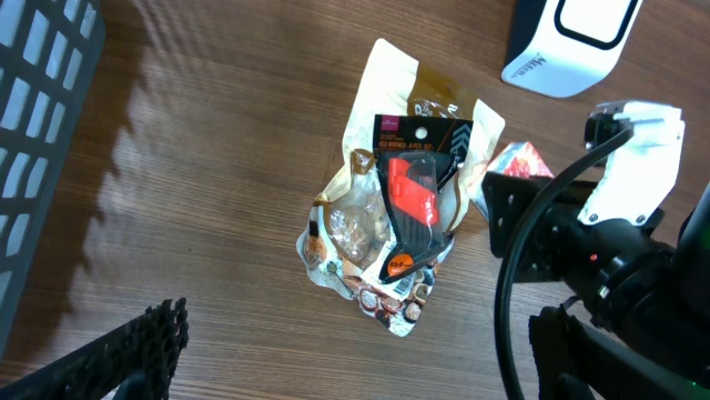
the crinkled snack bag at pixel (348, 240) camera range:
28.9 cm.
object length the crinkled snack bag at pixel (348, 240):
21.3 cm.
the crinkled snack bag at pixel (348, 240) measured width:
12.1 cm.
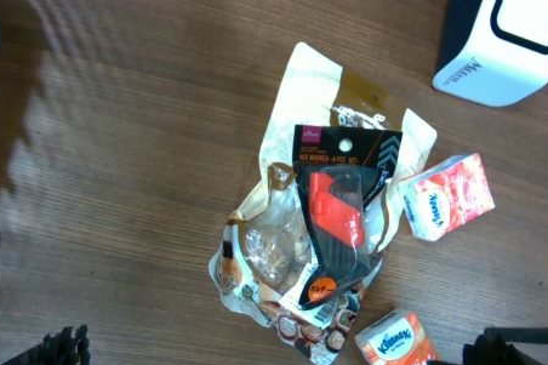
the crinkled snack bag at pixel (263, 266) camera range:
28.8 cm.
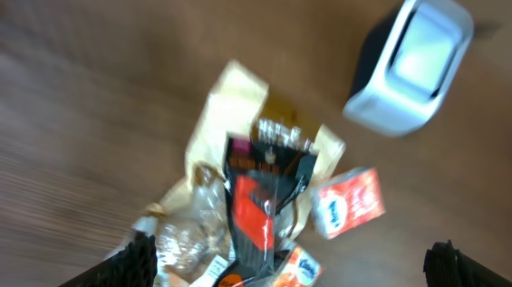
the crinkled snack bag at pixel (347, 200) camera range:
30.1 cm.
